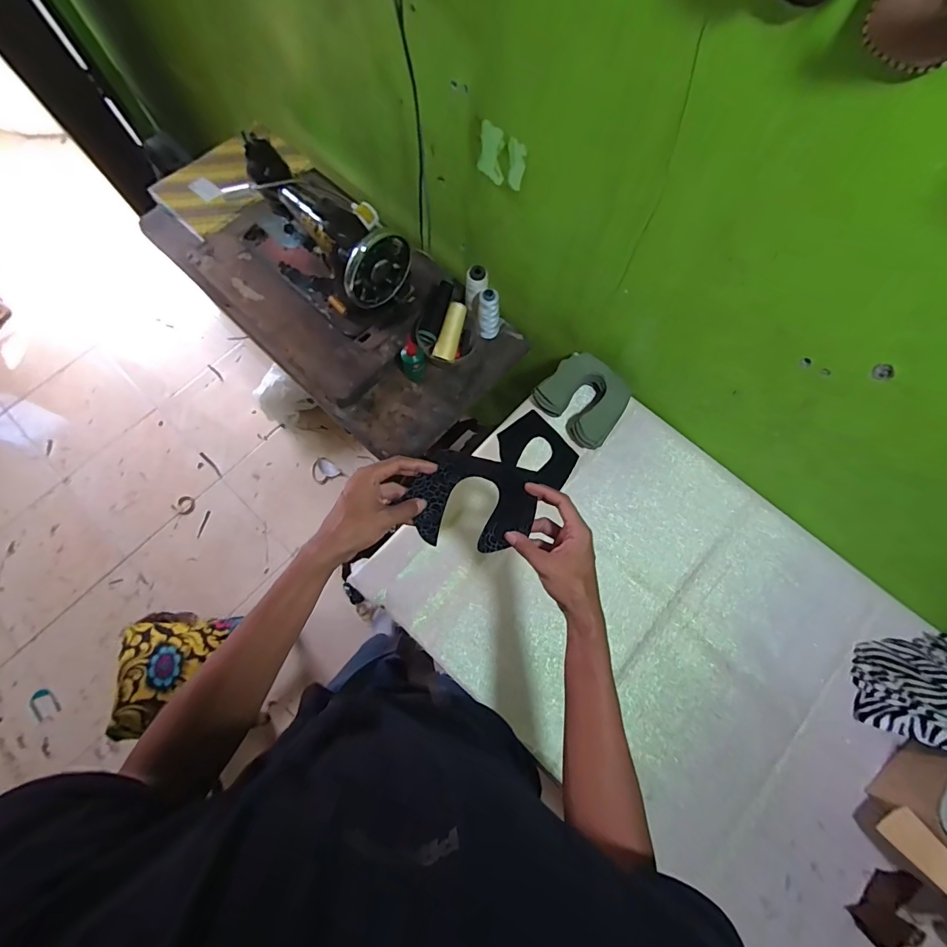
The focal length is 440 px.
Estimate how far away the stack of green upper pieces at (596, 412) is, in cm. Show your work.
Endpoints: (554, 370), (614, 427)
Real size ≈ 15.5 cm
Apparent size = sqrt((614 - 554)^2 + (427 - 370)^2) = 83 px
Distance from the camera = focal length * real size / apparent size = 440 * 15.5 / 83 = 82.2 cm
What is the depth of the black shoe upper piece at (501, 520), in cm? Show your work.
Endpoints: (404, 497), (535, 497)
Real size ≈ 15.6 cm
Apparent size = 535 - 404 = 131 px
Distance from the camera = focal length * real size / apparent size = 440 * 15.6 / 131 = 52.4 cm
